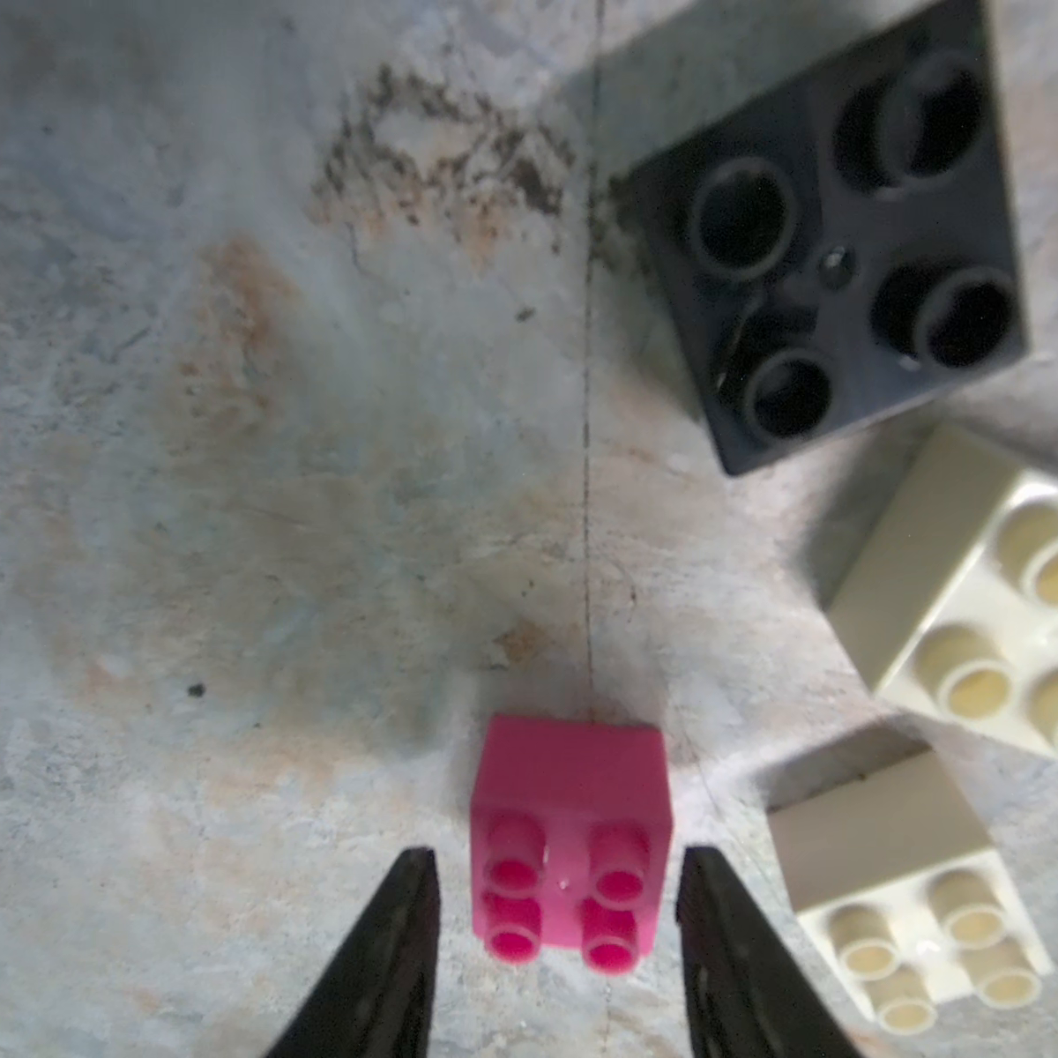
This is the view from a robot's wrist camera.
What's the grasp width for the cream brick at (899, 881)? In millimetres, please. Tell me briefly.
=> To fit around the cream brick at (899, 881), the fingers should spread 32 millimeters.
